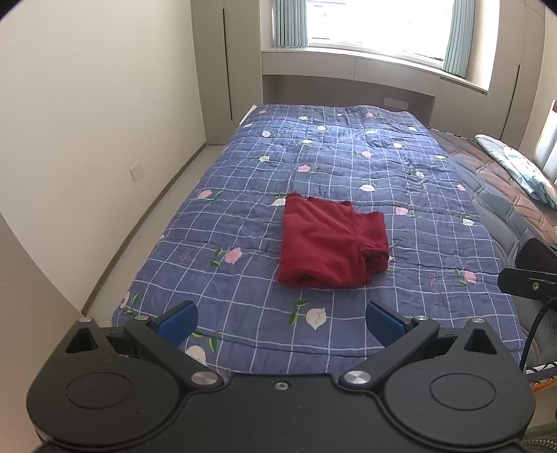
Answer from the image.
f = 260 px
Question: At which pixel can you see the bed, and how far away, in centimetres? Return JSON.
Answer: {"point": [243, 289], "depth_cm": 54.5}

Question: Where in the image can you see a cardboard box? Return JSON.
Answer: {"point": null}

